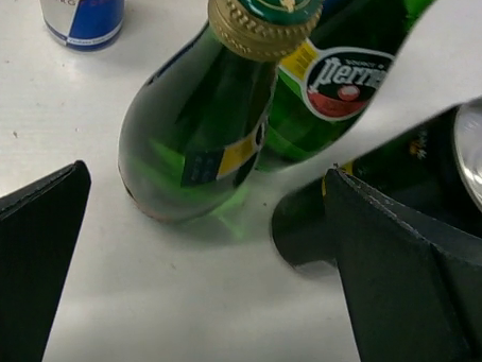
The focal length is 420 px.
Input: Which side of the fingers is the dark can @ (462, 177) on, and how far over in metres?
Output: 0.09 m right
